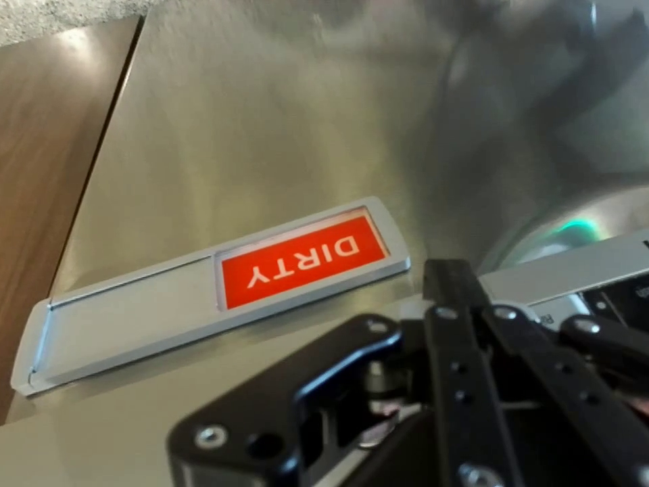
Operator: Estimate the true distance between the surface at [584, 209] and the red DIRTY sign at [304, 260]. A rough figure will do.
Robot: 5in
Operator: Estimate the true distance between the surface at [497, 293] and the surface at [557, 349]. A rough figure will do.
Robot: 3in
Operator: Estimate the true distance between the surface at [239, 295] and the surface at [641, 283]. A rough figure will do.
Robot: 6in
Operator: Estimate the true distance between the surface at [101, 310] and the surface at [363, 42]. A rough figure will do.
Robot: 12in
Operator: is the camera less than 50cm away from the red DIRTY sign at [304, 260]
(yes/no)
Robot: yes
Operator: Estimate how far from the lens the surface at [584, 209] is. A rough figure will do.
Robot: 9in
